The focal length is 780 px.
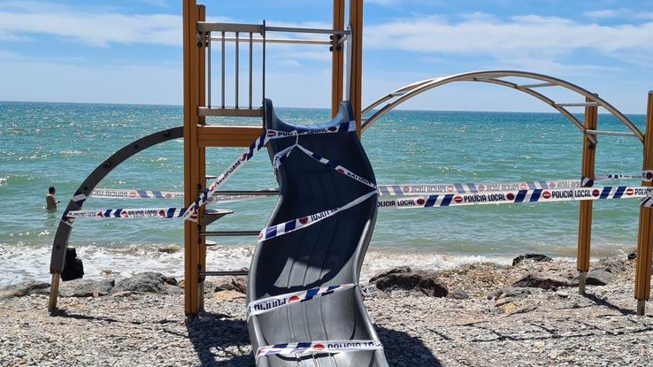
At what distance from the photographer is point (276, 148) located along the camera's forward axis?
6.99 m

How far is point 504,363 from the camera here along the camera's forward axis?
6089 millimetres

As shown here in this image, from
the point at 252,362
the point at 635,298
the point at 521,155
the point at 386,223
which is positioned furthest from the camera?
the point at 521,155

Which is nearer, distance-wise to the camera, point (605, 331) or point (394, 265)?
point (605, 331)

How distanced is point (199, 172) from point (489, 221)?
1320cm

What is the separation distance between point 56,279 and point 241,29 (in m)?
3.35

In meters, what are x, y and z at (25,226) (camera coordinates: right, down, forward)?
(-7.11, 1.04, 18.98)

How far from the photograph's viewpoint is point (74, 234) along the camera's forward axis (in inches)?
688

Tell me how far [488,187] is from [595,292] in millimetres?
2609

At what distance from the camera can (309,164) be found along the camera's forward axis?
7094 mm

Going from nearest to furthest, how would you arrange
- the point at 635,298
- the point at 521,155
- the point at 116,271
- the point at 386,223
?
the point at 635,298 < the point at 116,271 < the point at 386,223 < the point at 521,155

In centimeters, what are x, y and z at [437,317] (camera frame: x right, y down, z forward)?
(115, 139, 800)

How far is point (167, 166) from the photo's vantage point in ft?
125

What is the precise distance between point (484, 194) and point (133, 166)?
3230 cm

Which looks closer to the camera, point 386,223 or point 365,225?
point 365,225

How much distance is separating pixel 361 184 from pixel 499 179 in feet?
93.2

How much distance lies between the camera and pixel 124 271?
45.9 ft

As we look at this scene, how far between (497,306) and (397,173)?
2861cm

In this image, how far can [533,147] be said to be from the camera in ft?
183

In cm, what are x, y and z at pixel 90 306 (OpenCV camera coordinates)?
(-257, 135, 870)

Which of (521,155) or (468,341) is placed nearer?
(468,341)

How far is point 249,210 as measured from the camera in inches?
906

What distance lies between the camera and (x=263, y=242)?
6.36 metres
